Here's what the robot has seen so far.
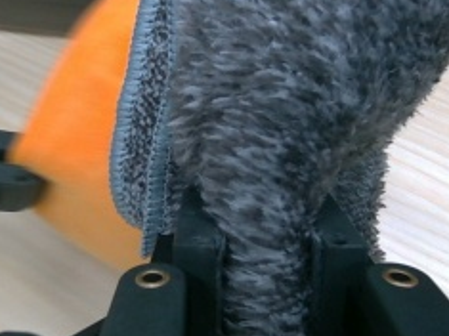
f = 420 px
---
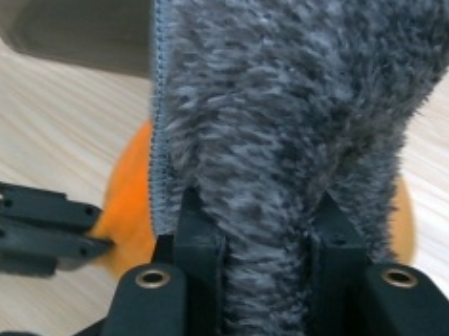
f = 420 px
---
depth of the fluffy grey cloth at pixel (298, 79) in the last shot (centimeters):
7.2
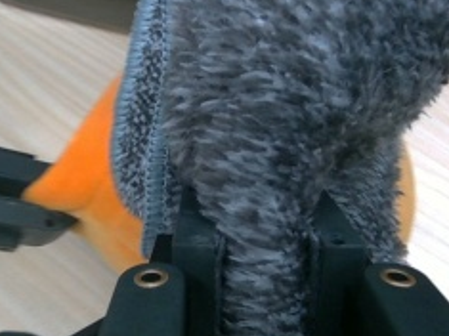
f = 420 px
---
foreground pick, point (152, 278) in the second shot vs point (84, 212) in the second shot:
point (152, 278) in the second shot
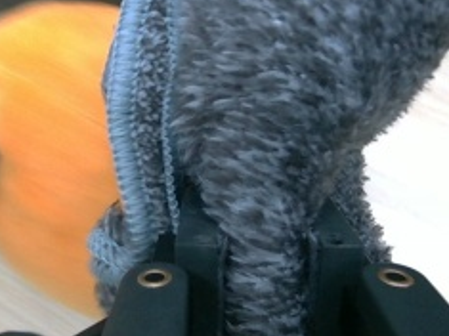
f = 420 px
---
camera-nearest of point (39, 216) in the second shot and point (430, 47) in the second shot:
point (430, 47) in the second shot
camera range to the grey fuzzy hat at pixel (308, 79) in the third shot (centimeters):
7.2
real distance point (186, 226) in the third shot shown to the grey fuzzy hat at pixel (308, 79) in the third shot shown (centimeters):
3.5
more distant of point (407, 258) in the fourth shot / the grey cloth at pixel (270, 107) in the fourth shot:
point (407, 258) in the fourth shot
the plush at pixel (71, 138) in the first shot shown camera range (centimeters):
14.9
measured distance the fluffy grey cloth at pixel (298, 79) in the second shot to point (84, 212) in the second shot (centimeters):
11.1
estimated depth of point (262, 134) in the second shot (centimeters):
7.5
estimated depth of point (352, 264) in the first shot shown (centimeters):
7.4
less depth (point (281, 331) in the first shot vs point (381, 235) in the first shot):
point (281, 331) in the first shot
